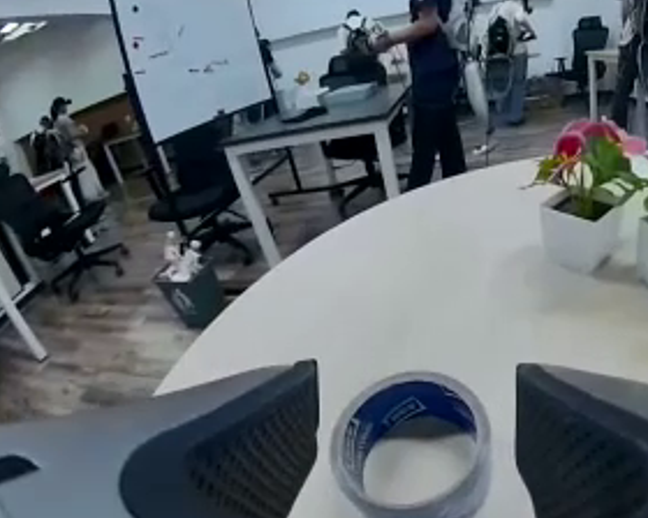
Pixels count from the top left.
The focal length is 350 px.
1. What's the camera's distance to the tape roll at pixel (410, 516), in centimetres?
16.7 centimetres
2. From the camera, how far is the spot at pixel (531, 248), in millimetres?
362 millimetres
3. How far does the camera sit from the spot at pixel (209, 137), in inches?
78.7 inches
